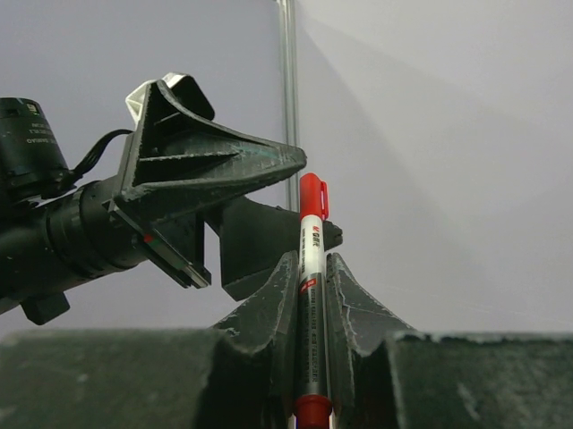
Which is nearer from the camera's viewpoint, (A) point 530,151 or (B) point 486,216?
(A) point 530,151

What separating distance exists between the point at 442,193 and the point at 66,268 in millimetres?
665

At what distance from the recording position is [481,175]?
68.0 centimetres

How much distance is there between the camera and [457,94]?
690 mm

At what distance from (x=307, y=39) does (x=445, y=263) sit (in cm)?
61.0

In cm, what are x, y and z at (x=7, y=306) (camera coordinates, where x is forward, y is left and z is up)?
(25.8, 17.6, -5.8)

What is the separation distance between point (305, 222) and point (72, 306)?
0.673m

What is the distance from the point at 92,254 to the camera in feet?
0.771

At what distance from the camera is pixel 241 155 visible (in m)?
0.187

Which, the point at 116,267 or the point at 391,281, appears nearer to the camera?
the point at 116,267

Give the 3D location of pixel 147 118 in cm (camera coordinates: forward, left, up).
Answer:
(21.0, 7.3, 5.1)

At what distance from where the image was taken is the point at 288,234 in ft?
0.767

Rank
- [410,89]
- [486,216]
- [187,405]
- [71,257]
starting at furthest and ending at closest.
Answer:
1. [410,89]
2. [486,216]
3. [71,257]
4. [187,405]

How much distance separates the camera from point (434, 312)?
78.1cm

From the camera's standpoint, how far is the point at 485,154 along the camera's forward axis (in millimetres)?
668

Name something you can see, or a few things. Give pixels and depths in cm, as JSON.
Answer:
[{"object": "marker", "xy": [311, 304], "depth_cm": 11.9}]

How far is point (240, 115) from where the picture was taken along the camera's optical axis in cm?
90.3

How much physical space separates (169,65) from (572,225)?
2.614 ft
